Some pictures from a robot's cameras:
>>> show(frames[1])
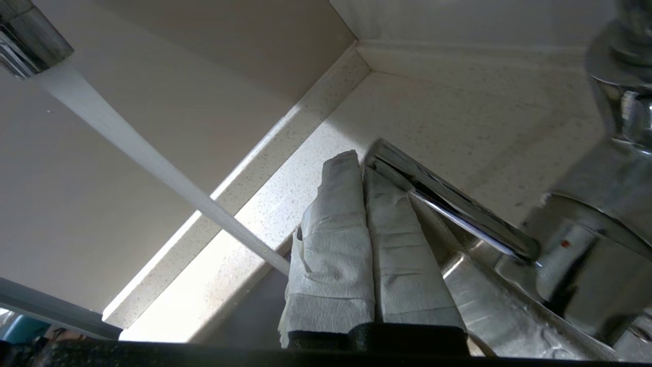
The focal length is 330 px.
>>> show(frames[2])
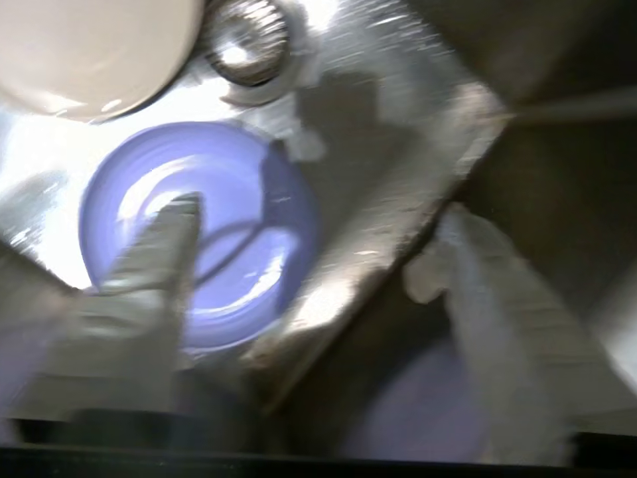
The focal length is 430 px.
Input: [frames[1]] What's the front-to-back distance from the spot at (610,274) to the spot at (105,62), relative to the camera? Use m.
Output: My estimate is 0.288 m.
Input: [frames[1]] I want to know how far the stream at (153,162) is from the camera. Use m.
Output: Somewhere near 0.161 m.
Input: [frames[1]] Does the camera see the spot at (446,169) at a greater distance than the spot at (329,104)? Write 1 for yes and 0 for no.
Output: 0
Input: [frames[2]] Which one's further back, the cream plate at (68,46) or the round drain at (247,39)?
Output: the round drain
